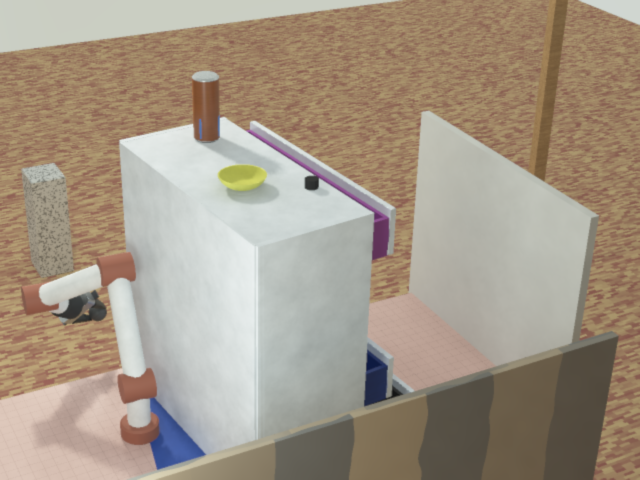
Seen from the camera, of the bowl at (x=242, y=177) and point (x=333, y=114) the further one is point (x=333, y=114).
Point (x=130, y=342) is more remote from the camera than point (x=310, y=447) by 0.3 metres.
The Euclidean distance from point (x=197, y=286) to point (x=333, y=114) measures 3.8 metres.
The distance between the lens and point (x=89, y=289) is 2.3 metres.
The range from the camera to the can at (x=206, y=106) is 2.2 metres.
